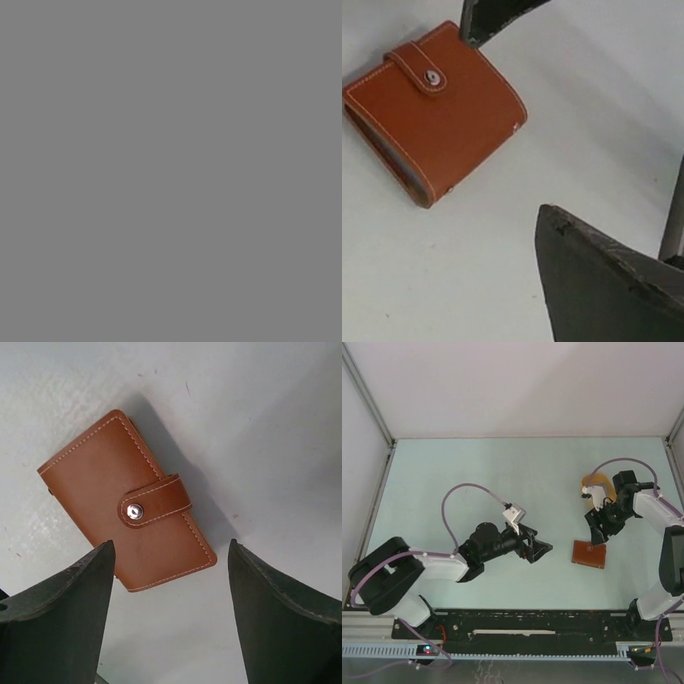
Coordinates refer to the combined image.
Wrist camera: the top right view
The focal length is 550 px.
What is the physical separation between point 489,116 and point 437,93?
0.036m

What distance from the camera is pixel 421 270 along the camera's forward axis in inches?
10.94

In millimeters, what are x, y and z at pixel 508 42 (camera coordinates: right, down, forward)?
(-5, -92, 403)

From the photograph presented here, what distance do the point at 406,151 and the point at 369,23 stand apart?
10.2 cm

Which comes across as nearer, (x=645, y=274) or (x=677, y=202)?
(x=645, y=274)

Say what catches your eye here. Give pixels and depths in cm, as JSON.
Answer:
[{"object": "wallet", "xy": [436, 112], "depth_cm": 30.6}]

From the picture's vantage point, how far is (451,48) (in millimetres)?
336

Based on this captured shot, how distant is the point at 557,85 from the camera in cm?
41.1

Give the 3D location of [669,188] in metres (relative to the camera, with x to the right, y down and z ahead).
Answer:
(0.109, 0.012, 0.432)

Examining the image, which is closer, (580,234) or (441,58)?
(580,234)

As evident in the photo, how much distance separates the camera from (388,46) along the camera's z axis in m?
0.333

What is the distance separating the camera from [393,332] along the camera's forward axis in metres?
0.255

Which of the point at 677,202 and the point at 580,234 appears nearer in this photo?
the point at 580,234

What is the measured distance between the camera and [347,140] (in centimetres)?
28.5

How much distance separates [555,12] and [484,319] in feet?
0.876

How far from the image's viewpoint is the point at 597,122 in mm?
420

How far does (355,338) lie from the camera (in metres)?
0.243

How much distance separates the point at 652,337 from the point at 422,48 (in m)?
0.263
